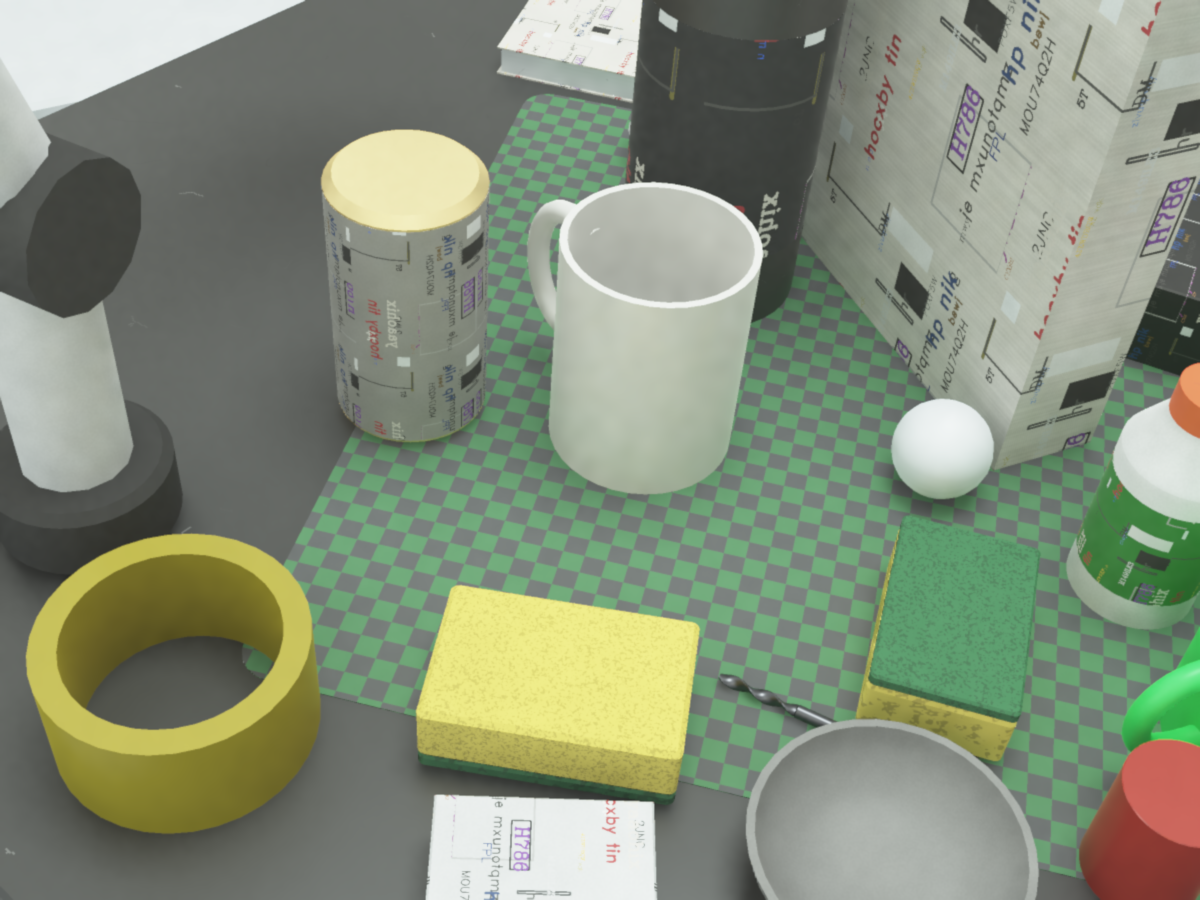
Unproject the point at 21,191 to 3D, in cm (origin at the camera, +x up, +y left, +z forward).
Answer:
(8.3, 18.5, 48.5)

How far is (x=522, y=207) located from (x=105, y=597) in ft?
1.094

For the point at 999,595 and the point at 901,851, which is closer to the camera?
the point at 901,851

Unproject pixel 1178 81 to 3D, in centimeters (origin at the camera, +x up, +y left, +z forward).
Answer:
(13.2, -20.8, 54.5)

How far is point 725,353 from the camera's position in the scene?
60.9cm

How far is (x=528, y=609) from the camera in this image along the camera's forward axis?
22.14 inches

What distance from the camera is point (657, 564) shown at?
624 mm

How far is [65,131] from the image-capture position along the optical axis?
2.666 feet

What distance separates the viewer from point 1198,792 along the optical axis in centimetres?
50.3

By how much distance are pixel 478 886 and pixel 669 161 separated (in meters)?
0.336

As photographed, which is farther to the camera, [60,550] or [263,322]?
[263,322]

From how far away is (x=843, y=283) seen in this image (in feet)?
2.489

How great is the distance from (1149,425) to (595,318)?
0.705ft

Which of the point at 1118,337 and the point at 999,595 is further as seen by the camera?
the point at 1118,337

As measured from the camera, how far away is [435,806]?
507 millimetres

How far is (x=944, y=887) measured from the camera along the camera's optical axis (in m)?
0.524

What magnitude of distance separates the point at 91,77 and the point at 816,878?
1.382 meters
